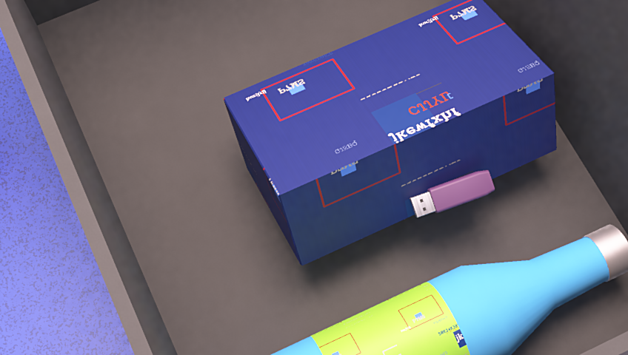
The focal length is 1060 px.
Input: Compared with point (155, 48), is point (370, 149) closer to the camera?
Output: Yes
Input: What depth does the camera see the box located at (392, 123) at (centimeters)? Number only.
Output: 60.6
Input: distance from camera to the USB stick located at (452, 193) (centimeters)? Number only.
Output: 62.4
Input: The USB stick located at (452, 193) and the box located at (392, 123): distance (centimeters)? Number only.
Output: 5.8
Input: Quick one: point (165, 0) or point (500, 91), which is farther out from the camera?
Output: point (165, 0)
